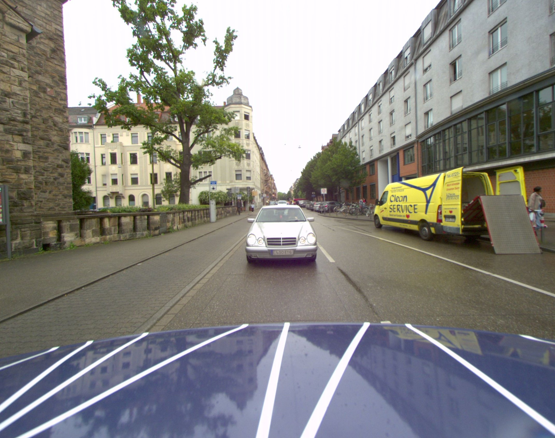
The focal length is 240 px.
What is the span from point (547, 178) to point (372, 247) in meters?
12.1

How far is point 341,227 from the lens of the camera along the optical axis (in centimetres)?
1447

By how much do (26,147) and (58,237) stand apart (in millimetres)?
2823

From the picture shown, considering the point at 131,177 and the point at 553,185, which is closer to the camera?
the point at 553,185

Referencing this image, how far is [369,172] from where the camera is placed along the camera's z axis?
37228mm

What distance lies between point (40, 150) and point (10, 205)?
4314mm

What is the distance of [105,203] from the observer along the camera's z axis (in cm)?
4336

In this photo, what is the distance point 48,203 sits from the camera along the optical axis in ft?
33.5

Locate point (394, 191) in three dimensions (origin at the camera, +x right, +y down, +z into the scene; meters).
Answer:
(5.61, -1.29, 10.89)

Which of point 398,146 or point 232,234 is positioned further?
point 398,146

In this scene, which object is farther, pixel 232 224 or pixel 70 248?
pixel 232 224

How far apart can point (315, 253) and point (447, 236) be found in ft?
17.3

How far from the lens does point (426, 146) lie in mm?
21438

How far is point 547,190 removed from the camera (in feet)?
39.3

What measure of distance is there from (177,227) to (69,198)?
462cm

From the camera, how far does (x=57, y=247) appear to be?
789 cm

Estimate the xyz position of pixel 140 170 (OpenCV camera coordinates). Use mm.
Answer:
(-23711, -8569, 42081)

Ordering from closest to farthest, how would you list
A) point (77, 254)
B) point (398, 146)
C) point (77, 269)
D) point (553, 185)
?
point (77, 269) → point (77, 254) → point (553, 185) → point (398, 146)

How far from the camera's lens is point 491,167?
46.7 ft

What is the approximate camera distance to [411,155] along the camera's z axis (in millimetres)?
26845

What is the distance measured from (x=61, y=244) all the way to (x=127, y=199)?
39.8m

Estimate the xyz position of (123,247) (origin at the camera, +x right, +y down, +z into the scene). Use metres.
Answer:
(-5.71, 1.03, 9.17)

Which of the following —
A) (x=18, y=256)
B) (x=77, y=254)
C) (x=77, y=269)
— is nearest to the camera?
(x=77, y=269)
